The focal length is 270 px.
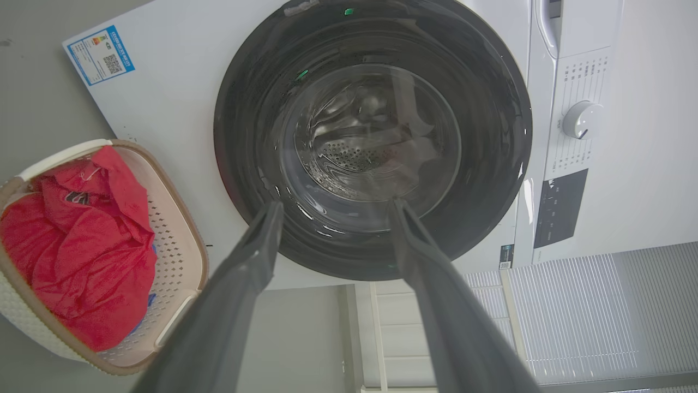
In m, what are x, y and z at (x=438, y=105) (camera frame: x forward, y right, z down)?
(0.416, 0.142, -0.130)

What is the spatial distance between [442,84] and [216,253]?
0.581 metres

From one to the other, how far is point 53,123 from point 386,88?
21.51 inches

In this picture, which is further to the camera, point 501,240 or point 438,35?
point 501,240

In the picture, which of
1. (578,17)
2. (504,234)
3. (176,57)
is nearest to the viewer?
(578,17)

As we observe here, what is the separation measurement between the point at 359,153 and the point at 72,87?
0.520 m

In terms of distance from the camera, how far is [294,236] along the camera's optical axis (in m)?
0.507

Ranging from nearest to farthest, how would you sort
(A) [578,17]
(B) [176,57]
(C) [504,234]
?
(A) [578,17]
(B) [176,57]
(C) [504,234]

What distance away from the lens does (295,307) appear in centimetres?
109.9

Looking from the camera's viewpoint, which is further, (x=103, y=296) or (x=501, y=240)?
(x=501, y=240)

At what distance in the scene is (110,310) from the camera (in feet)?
1.202

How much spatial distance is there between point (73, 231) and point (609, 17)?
782mm

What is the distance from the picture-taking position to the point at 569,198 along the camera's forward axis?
47.5 centimetres

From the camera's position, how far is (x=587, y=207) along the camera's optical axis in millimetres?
494

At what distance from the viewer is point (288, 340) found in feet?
3.285

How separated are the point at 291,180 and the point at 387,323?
5.798 ft

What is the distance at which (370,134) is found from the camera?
1.543ft

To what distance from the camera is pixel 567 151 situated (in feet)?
1.407

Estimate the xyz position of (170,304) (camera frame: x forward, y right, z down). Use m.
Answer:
(0.459, -0.310, 0.203)

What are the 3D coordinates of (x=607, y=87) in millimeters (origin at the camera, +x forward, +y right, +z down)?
(385, 397, -155)

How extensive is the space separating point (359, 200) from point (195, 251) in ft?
1.088

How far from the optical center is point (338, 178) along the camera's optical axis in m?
0.528
